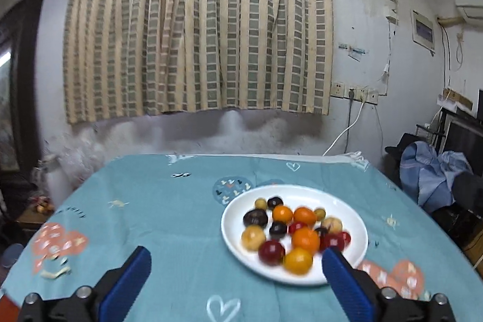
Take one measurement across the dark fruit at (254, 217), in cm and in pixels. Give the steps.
Real size ≈ 4.3 cm
Opposite edges: (243, 217), (268, 219)
Size in the image = √((268 − 243)² + (219 − 217)²) = 25 px
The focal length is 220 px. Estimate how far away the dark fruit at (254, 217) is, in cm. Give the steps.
Distance from the camera = focal length × real size ÷ size in the image = 220 × 4.3 ÷ 25 = 37.8 cm
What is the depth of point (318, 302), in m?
0.243
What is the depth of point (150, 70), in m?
0.818
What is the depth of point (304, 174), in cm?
56.8
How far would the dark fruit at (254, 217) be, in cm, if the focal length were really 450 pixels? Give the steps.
Distance from the camera = focal length × real size ÷ size in the image = 450 × 4.3 ÷ 25 = 77.4 cm
